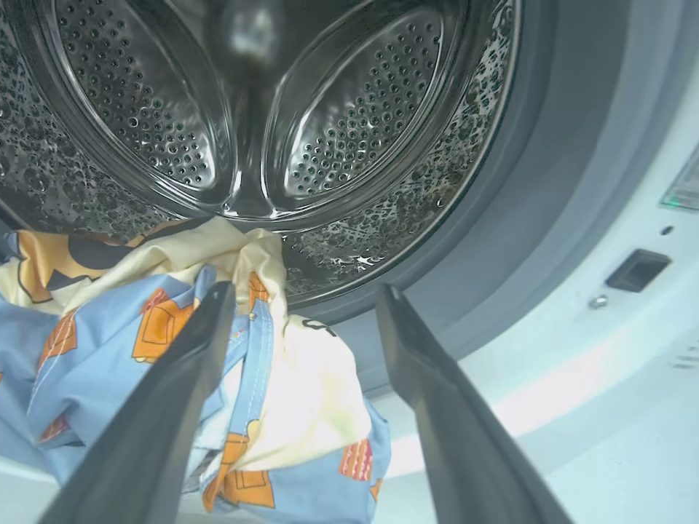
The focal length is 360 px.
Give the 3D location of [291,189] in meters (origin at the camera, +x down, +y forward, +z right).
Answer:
(-0.109, 0.536, -0.089)

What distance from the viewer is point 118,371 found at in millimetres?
156

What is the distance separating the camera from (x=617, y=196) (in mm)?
143

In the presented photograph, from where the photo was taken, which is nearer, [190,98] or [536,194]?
[536,194]

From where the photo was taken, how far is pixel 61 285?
187mm

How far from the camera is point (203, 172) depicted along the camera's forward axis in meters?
0.502

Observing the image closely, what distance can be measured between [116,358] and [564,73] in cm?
22.4

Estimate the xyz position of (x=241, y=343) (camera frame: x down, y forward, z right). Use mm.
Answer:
(43, 186, -57)

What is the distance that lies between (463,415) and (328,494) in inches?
5.22

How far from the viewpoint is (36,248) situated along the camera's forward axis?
180 millimetres

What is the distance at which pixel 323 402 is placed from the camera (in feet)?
0.598

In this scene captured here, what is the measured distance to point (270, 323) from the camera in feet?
0.650

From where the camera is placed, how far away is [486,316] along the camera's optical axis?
18.6cm

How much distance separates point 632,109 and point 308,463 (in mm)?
192

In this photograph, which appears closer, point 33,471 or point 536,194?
point 536,194

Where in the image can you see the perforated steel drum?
(157, 110)

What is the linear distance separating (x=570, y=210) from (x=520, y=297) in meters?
0.048

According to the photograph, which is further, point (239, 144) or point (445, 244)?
point (239, 144)
